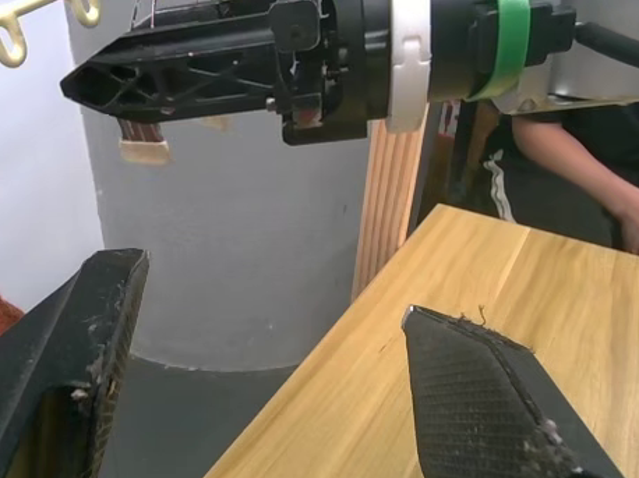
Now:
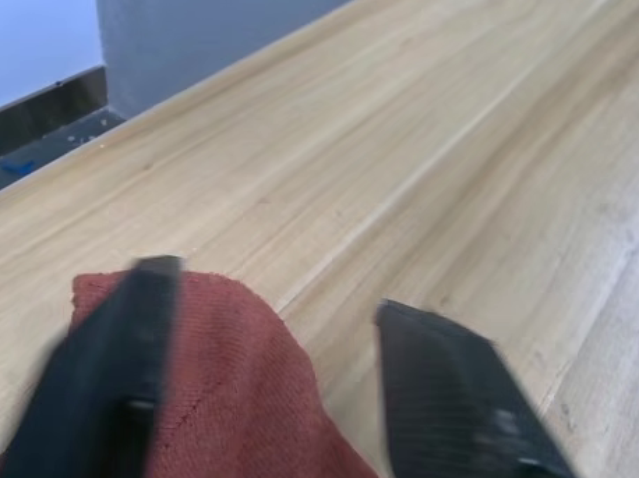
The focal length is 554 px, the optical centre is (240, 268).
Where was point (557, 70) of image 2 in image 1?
[553, 349]
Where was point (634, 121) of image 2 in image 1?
[618, 386]
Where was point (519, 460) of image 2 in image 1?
on the gripper
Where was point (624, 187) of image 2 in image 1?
[626, 444]
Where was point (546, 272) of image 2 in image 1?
out of view
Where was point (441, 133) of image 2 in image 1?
hidden
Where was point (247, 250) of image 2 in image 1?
out of view
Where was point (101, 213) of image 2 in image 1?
out of view
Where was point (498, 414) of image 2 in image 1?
on the gripper
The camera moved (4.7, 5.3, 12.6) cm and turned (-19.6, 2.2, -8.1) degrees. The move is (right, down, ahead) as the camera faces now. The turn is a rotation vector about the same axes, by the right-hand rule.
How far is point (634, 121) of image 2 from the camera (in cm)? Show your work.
In image 1: (618, 386)
Lens distortion: too large to triangulate
Depth by eye ≈ 25.3 cm
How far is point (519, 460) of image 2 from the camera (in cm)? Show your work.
In image 1: it moves with the camera, so can't triangulate
Depth by eye ≈ 6.6 cm
